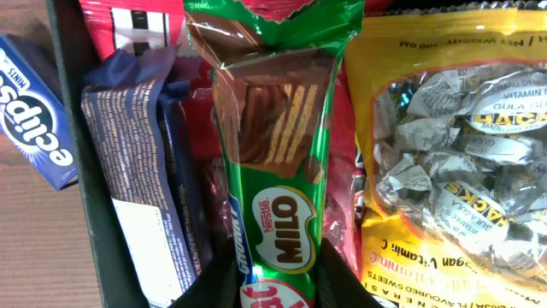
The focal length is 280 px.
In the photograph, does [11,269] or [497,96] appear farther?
[11,269]

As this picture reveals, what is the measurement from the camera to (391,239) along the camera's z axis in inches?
4.67

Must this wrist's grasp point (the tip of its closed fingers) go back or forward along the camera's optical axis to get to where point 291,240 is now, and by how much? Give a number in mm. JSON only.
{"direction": "back", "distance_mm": 25}

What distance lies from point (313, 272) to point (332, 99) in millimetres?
46

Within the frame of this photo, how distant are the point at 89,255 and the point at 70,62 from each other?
0.15 meters

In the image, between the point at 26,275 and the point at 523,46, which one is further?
the point at 26,275

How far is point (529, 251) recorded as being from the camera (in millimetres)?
98

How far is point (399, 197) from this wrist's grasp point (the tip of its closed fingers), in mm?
53

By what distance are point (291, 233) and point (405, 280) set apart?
7.9cm

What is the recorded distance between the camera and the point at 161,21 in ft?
0.31

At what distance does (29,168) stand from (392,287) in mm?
219

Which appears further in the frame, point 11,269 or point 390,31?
point 11,269

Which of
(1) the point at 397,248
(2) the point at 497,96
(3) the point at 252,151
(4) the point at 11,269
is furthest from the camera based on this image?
(4) the point at 11,269

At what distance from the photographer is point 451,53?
93mm

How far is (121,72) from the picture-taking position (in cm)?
8.6

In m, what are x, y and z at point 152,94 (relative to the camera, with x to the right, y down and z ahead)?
(-0.034, -0.017, 0.076)

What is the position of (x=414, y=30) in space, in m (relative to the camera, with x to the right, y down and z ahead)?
(0.051, -0.046, 0.102)

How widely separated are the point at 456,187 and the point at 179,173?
96 millimetres

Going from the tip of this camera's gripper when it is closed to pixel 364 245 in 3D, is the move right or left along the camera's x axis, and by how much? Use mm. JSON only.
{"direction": "right", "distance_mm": 41}

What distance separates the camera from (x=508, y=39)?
87mm

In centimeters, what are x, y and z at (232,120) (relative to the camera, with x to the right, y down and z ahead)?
(-1.0, -0.8, 6.7)

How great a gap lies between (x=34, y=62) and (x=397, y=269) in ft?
0.69

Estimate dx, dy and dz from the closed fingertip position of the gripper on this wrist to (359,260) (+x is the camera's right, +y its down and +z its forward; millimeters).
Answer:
(39, 15, 32)

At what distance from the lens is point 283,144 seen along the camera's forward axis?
67mm

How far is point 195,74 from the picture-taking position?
87mm

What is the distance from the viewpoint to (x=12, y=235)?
0.596ft

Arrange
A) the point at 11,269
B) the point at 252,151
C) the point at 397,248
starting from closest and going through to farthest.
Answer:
the point at 252,151, the point at 397,248, the point at 11,269
